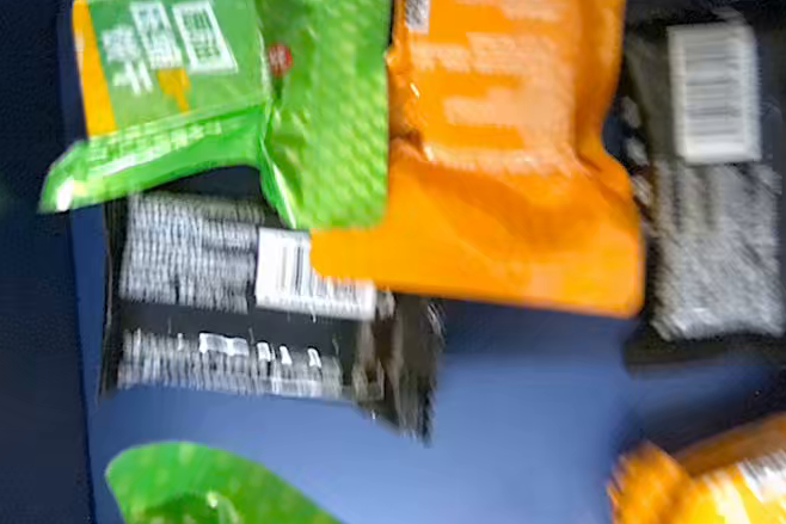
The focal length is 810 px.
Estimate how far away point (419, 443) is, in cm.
19.5
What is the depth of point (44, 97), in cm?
19.2
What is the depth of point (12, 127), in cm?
17.9
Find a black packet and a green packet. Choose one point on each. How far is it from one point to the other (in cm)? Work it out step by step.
Black packet: at (220, 306), depth ≈ 18.4 cm
Green packet: at (227, 57), depth ≈ 17.4 cm
Difference in the image plane ≈ 5.1 cm
Depth difference = 18.4 - 17.4 = 1.0 cm
Total distance = √(difference in the image plane² + depth difference²) = √(5.1² + 1.0²) = 5.2 cm
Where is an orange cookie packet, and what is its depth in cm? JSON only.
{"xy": [507, 211], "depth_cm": 17.5}
